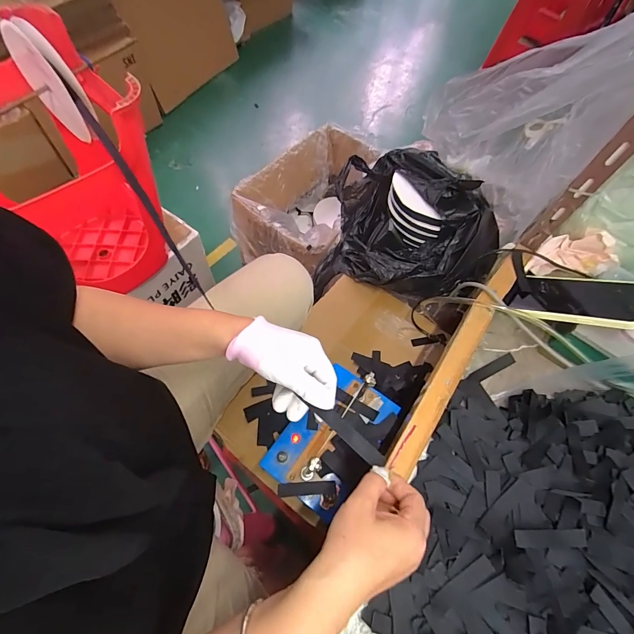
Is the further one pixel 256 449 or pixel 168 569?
pixel 256 449

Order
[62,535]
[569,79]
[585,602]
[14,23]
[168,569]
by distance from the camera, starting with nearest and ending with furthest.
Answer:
1. [62,535]
2. [168,569]
3. [585,602]
4. [569,79]
5. [14,23]

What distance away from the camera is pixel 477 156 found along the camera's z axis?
68.9 cm

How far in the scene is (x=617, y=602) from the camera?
32.8 cm

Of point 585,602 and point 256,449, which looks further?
point 256,449

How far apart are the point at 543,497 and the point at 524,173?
525 mm

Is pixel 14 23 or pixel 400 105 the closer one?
pixel 14 23

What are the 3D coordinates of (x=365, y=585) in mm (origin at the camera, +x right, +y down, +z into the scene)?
(36, 198, 257)

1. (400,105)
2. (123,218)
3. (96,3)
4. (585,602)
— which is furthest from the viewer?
(400,105)

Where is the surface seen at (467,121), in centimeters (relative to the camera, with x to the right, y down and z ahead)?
(24.5, -31.8, 56.7)

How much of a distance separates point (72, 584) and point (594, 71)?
68.1 cm

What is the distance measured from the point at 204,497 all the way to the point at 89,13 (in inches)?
66.52

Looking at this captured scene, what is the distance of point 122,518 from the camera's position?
9.03 inches

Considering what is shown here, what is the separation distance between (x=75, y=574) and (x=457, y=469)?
356 mm

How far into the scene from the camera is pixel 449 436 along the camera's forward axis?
0.41m

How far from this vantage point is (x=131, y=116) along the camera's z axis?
1.841 ft

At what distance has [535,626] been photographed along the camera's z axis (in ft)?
1.06

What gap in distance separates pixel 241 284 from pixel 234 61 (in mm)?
1995

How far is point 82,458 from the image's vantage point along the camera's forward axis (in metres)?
0.21

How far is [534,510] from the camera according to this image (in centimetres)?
36.8

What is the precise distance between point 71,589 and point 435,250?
736 mm

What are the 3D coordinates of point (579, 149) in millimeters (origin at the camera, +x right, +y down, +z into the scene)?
(375, -239, 498)

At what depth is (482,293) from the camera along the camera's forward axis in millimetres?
485
